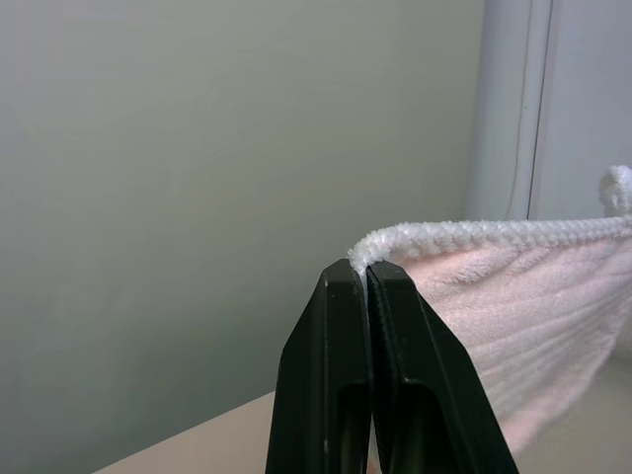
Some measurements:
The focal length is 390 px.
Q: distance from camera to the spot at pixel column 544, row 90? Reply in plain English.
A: 87.2 centimetres.
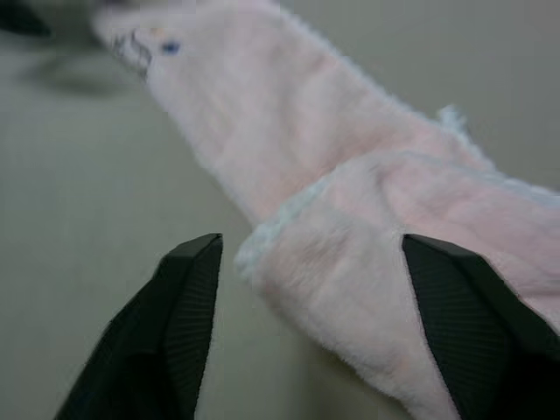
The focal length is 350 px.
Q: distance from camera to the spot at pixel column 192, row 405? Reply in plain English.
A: 7.4 centimetres.
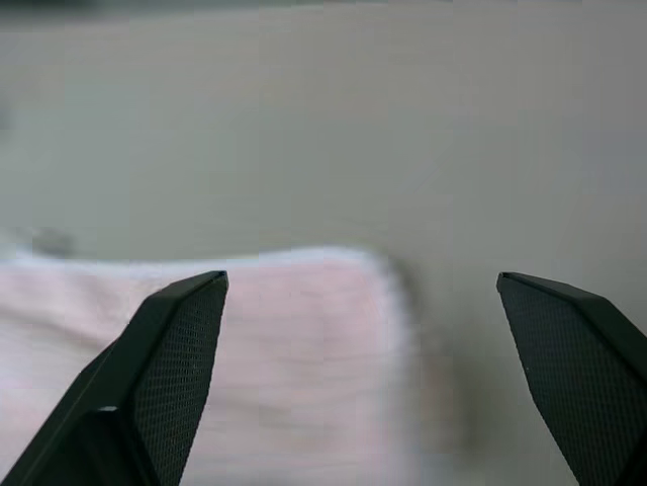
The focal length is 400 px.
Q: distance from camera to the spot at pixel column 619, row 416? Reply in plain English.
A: 6.1 centimetres.
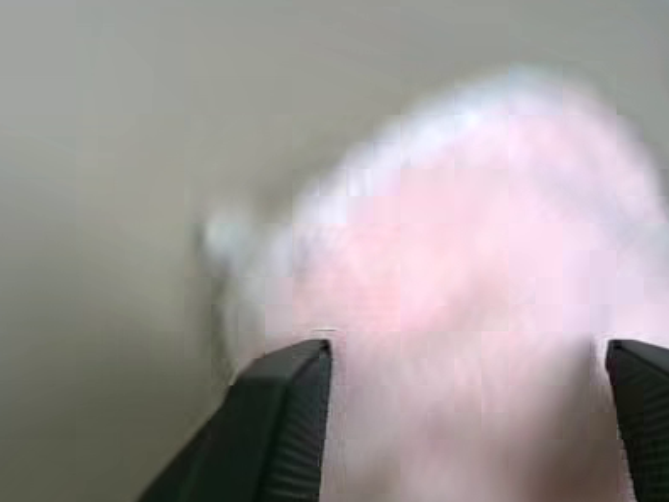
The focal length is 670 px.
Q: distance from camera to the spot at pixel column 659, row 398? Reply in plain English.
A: 7.9 centimetres.
